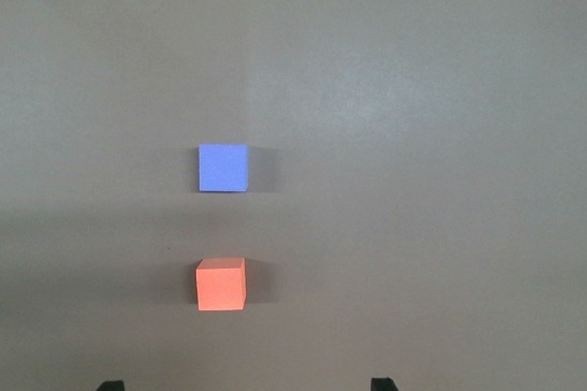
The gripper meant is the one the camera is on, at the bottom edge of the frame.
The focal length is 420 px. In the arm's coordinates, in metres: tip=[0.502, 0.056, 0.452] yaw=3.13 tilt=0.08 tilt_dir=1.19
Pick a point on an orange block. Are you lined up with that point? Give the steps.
Orange block: pixel (221, 285)
Where the gripper would land: (274, 215)
Error right in the image ≈ -0.073 m
Error up in the image ≈ -0.086 m
Image right, in the arm's axes = (cos(yaw), sin(yaw)) = (cos(3.13), sin(3.13)) = (-1.000, 0.012)
Image up, in the arm's axes = (-sin(yaw), cos(yaw)) = (-0.012, -1.000)
Move = error right × image right + error up × image up = -0.073 × (-1.000, 0.012) + (-0.086) × (-0.012, -1.000) = (0.074, 0.085) m
Goal = tip + move = (0.502, 0.056) + (0.074, 0.085) = (0.576, 0.141) m
Distance to move = √(0.074² + 0.085²) = 0.113 m
Lined up (within 0.02 m)? 0.113 ≥ 0.02, so no
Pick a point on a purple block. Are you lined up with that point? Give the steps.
Purple block: pixel (223, 168)
Where the gripper would land: (274, 215)
Error right in the image ≈ -0.063 m
Error up in the image ≈ 0.072 m
Image right, in the arm's axes = (cos(yaw), sin(yaw)) = (cos(3.13), sin(3.13)) = (-1.000, 0.012)
Image up, in the arm's axes = (-sin(yaw), cos(yaw)) = (-0.012, -1.000)
Move = error right × image right + error up × image up = -0.063 × (-1.000, 0.012) + 0.072 × (-0.012, -1.000) = (0.062, -0.073) m
Goal = tip + move = (0.502, 0.056) + (0.062, -0.073) = (0.564, -0.017) m
Distance to move = √(0.062² + (-0.073)²) = 0.096 m
Lined up (within 0.02 m)? 0.096 ≥ 0.02, so no
